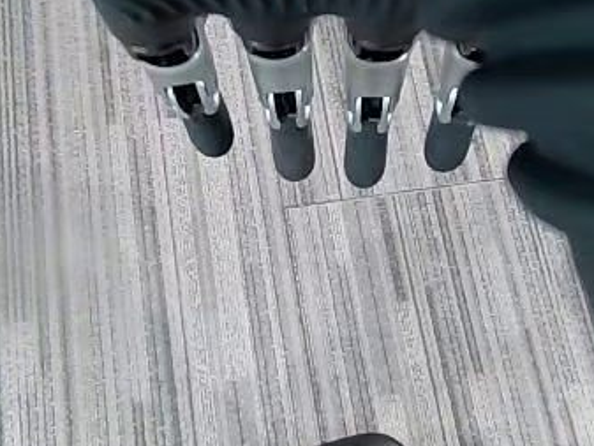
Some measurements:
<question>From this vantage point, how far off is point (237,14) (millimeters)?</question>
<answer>It's roughly 89 mm from the lens.</answer>
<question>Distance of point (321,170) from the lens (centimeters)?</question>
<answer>The depth is 59.3 cm.</answer>
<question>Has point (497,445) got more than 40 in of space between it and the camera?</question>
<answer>no</answer>
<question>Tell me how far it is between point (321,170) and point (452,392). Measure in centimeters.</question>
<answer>approx 26.8 cm</answer>
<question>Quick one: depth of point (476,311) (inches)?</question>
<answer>22.1 in.</answer>
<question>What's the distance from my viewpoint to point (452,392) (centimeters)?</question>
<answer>Around 54.3 cm.</answer>
